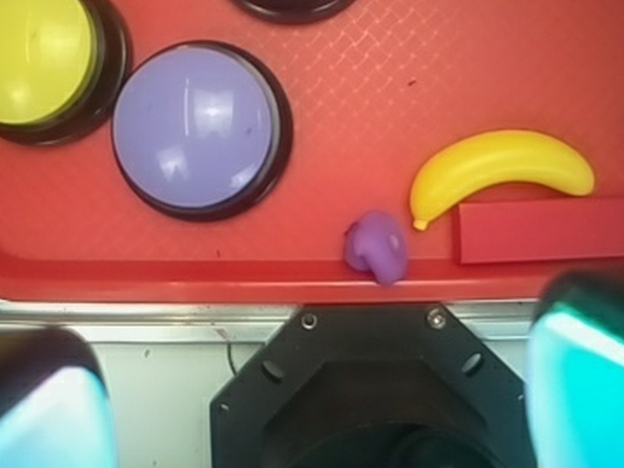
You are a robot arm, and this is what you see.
How wide do my fingers need to spread to hold the purple button at pixel (200, 125)? Use millimeters. A rough figure will do. Say it as you would aloud.
Seventy-five millimetres
Now find how far the yellow button at pixel (18, 47) is from the purple button at pixel (200, 125). Use millimeters. A rough figure will do. Say it as you would aloud.
Eighty-seven millimetres
How far does the camera sit from the yellow button at pixel (18, 47)? Use millimeters. A rough figure will do. Say it as you would aloud.
Two hundred forty-one millimetres
